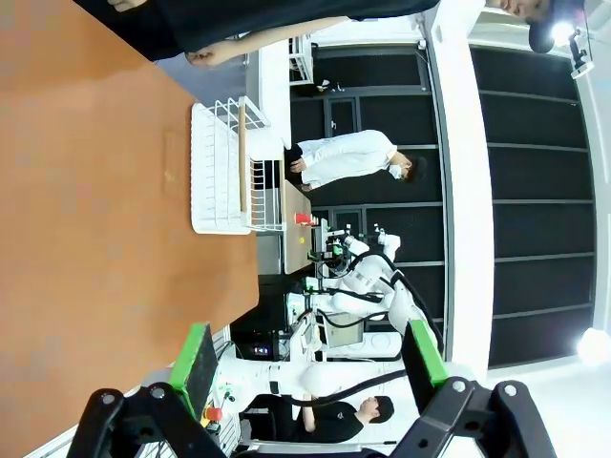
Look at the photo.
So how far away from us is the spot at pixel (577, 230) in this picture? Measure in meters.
3.913 meters
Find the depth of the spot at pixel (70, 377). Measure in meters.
0.350 meters
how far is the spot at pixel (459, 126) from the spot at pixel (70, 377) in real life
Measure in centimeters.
494.1 centimeters
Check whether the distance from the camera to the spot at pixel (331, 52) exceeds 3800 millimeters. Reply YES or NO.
YES
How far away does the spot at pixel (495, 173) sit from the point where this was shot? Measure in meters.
4.218 meters
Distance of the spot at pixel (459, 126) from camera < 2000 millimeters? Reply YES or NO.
NO
